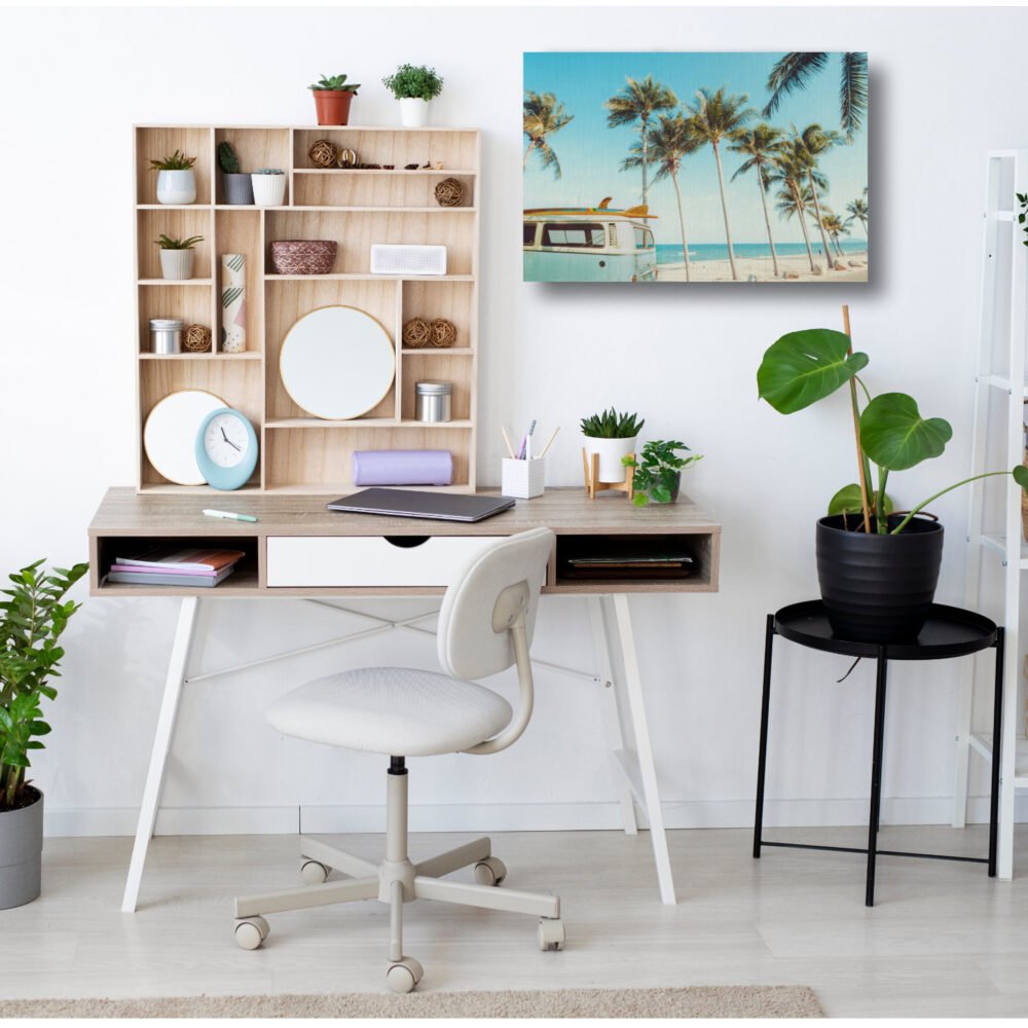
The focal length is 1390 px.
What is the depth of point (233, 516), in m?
2.793
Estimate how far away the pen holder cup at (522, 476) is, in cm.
307.8
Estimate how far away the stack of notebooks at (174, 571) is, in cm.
276.8
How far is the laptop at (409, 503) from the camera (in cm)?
289.8
